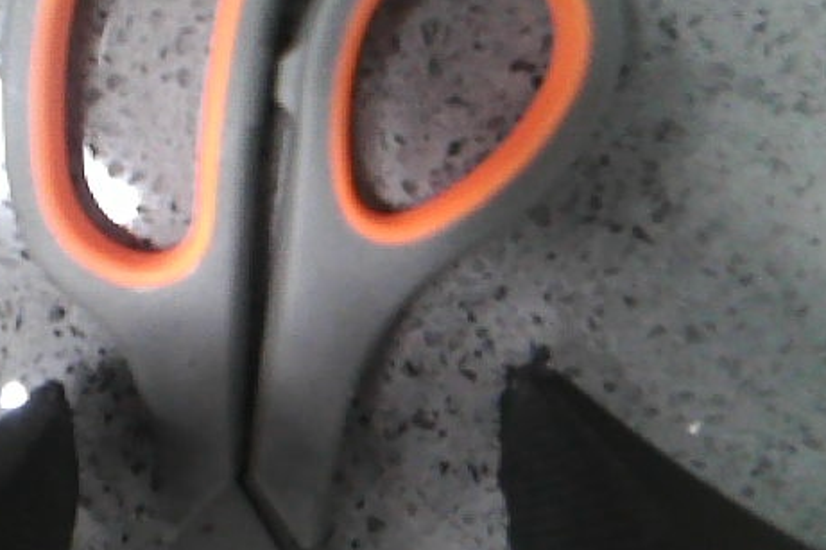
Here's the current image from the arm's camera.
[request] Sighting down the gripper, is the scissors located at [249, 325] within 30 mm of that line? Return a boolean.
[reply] true
